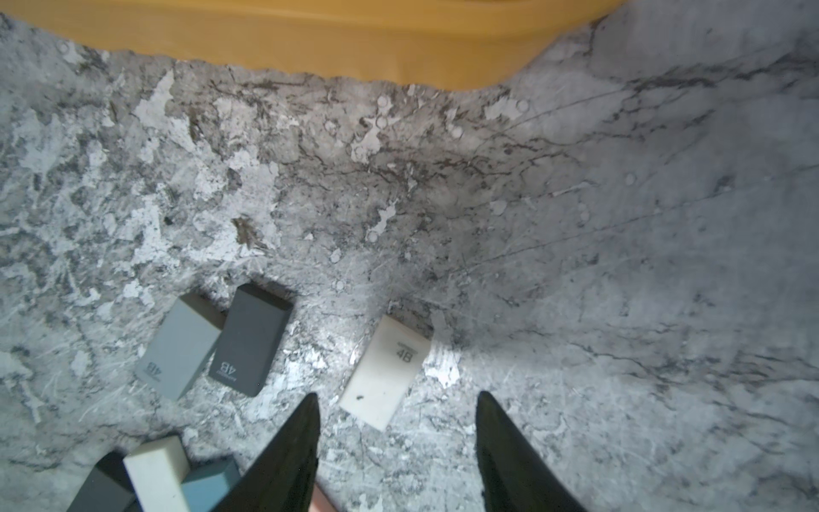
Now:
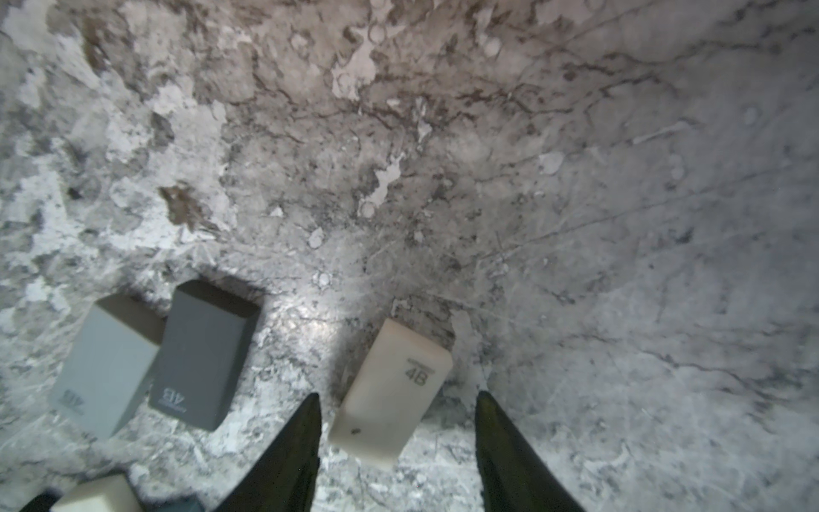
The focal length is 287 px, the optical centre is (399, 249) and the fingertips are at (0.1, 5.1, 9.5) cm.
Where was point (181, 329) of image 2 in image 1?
[237, 319]
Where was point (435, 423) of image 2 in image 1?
[419, 397]
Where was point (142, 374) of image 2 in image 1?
[206, 351]
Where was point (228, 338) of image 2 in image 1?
[271, 326]
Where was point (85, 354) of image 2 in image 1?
[168, 336]
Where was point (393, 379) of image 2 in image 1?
[388, 360]
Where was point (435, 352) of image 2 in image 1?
[419, 340]
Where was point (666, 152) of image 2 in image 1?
[576, 202]
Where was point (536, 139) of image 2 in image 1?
[487, 191]
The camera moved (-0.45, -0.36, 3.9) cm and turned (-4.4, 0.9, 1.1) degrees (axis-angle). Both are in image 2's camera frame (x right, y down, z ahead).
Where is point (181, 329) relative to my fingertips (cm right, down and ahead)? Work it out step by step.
In image 1: (237, 319)
Lens distortion: small
Without the rotation = (237, 319) rotated by (4.4, -0.9, -1.1) degrees = (235, 300)
Parallax in x = 235 - 181 = 54 px
Pixels from centre = 235 - 399 = -164 px
Depth = (focal length · move right - pixels from centre · move ahead) / parallax = (287 · (-0.45) - (-164) · 3.9) / 54 = (-129.15 - (-639.6)) / 54 = 510.45 / 54 = 9.5 cm
Right of the camera = (x - centre x) · depth / focal length = (181 - 399) · 9.5 / 287 = -7.2 cm
Down from the camera = (y - centre y) · depth / focal length = (329 - 249) · 9.5 / 287 = 2.6 cm
From the fingertips = (right, down, depth) - fingertips = (-7.2, 2.6, 9.5) - (0.1, 5.1, 9.5) = (-7.3, -2.5, 0.0) cm
Between the fingers? no
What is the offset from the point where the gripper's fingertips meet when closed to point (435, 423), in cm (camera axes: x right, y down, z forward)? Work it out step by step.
In image 1: (419, 397)
Lens distortion: small
Without the rotation = (419, 397) rotated by (4.4, -0.9, -1.1) degrees = (416, 370)
Parallax in y = 370 - 423 = -53 px
Pixels from centre = 370 - 249 = 121 px
Depth = (focal length · move down - pixels from centre · move ahead) / parallax = (287 · (-0.36) - 121 · 3.9) / (-53) = (-103.32 - 471.9) / (-53) = -575.22 / (-53) = 10.9 cm
Right of the camera ≈ 1.4 cm
Down from the camera ≈ 6.2 cm
From the fingertips = (right, down, depth) - fingertips = (1.4, 6.2, 10.9) - (0.1, 5.1, 9.5) = (1.3, 1.1, 1.4) cm
Between the fingers? maybe
